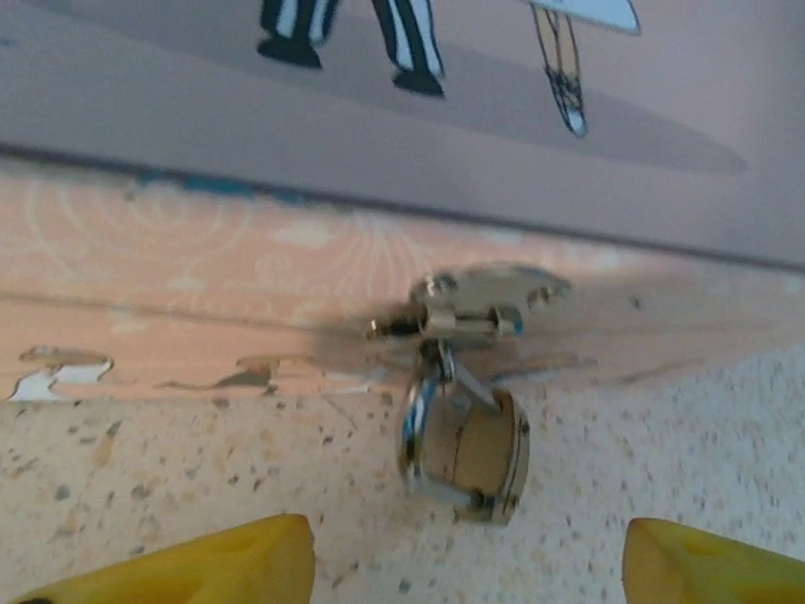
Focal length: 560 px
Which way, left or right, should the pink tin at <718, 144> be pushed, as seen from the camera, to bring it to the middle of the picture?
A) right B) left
B
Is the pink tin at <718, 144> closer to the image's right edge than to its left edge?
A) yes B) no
A
